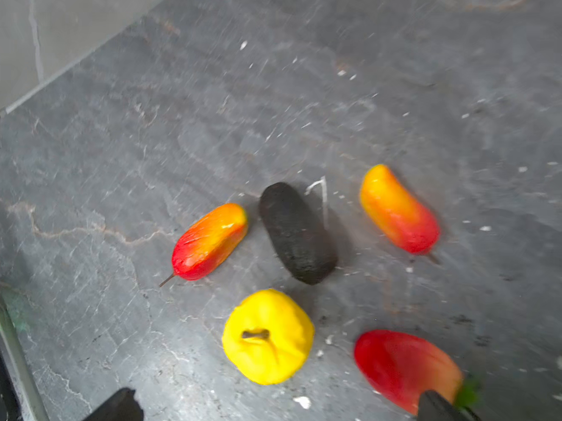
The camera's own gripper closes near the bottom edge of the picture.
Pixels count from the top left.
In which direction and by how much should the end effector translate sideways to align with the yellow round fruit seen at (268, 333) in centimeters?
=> left: 1.4
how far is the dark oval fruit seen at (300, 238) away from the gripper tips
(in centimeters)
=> 14.3
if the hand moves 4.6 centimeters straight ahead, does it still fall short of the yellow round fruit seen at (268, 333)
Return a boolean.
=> true
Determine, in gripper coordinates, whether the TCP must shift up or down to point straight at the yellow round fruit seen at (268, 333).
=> down
